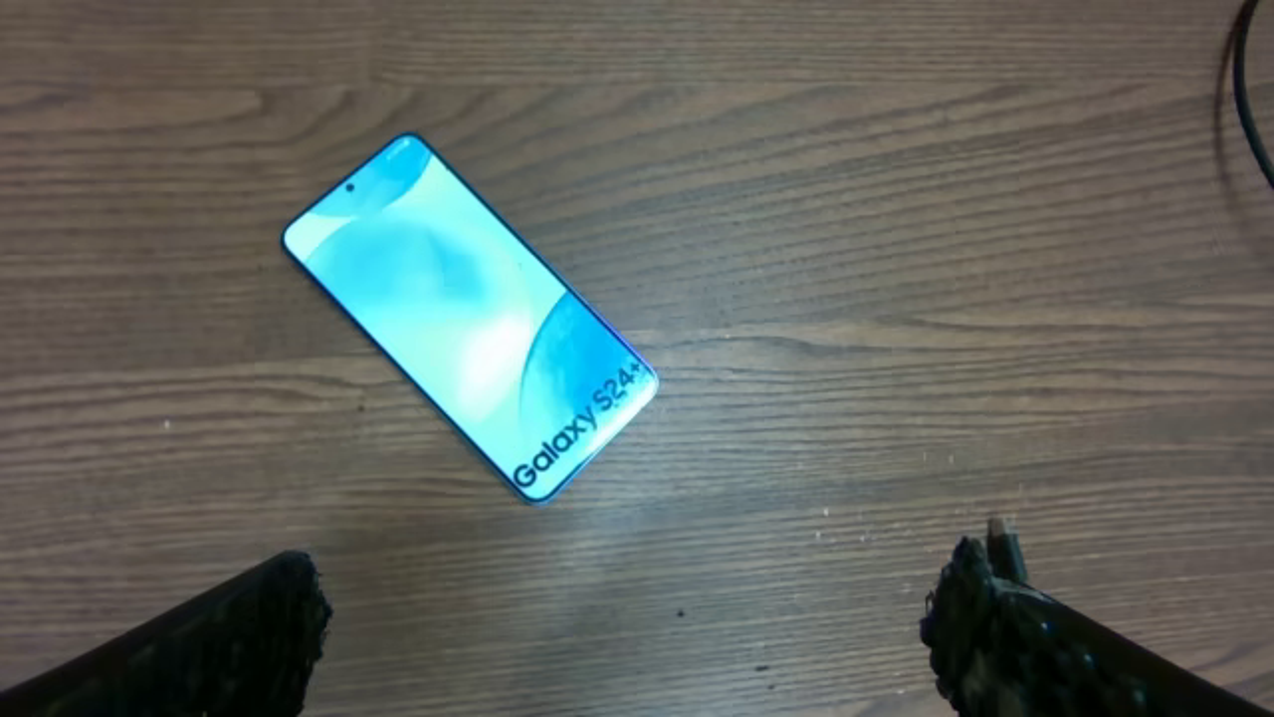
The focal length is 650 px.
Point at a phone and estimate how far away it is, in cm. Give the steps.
Position in the image: (468, 319)
Endpoints: (340, 183), (603, 447)
Span in pixels = √((603 − 340)² + (447 − 183)²) = 373 px
True span ≈ 15.6 cm
Depth = focal length × true span / span in pixels = 650 × 15.6 / 373 = 27.2 cm
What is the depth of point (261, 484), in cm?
25.5
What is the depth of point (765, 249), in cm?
29.8
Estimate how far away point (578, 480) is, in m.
0.270
